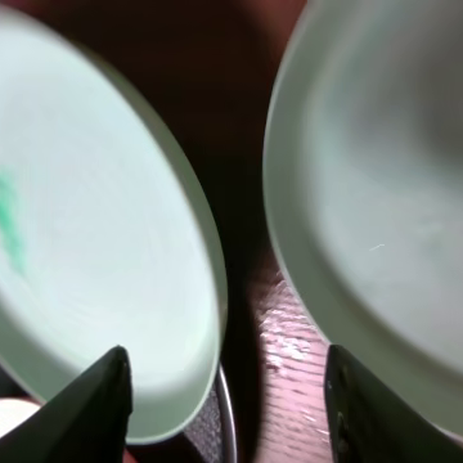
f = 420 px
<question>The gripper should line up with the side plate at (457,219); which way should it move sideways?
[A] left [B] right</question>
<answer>B</answer>
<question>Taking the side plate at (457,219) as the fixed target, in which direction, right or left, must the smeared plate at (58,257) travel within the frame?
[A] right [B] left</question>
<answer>A</answer>
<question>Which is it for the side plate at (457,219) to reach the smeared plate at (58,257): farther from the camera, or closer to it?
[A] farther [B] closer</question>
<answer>A</answer>
